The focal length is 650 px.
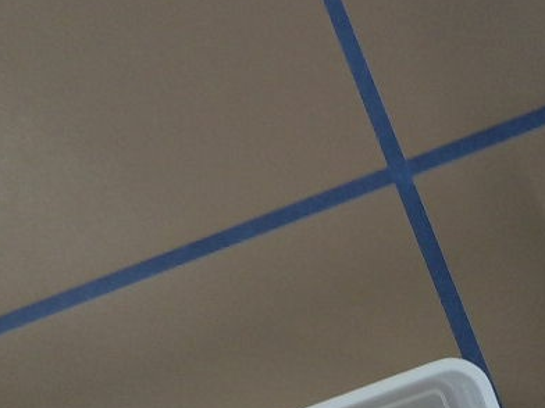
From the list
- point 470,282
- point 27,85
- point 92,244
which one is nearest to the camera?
point 470,282

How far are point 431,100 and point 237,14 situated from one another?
0.127 metres

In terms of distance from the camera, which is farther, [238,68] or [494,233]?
[238,68]

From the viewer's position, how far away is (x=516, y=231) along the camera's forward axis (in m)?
0.331

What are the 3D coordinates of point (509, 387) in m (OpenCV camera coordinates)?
(0.120, 0.094, 0.316)

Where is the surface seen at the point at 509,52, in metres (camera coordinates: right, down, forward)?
(0.131, -0.084, 0.351)

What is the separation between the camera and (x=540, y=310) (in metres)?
0.320

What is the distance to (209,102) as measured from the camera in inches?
15.09

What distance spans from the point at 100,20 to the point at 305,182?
16.5 centimetres

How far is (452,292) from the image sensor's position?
332mm

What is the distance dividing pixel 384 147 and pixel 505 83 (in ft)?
0.245

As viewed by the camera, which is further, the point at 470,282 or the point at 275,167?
the point at 275,167

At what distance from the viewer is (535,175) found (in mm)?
335

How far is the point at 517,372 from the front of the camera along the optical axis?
1.039ft

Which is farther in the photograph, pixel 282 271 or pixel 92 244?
pixel 92 244

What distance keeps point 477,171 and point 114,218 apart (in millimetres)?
206

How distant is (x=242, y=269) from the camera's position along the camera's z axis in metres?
0.359

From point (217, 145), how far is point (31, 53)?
135 mm

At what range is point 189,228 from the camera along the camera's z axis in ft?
1.215

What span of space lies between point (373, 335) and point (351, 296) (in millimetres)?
24

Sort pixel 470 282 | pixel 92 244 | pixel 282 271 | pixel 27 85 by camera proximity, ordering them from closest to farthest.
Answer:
1. pixel 470 282
2. pixel 282 271
3. pixel 92 244
4. pixel 27 85

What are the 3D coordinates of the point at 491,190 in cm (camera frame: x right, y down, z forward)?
(11.7, -0.7, 33.8)

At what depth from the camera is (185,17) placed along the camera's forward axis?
0.397 metres
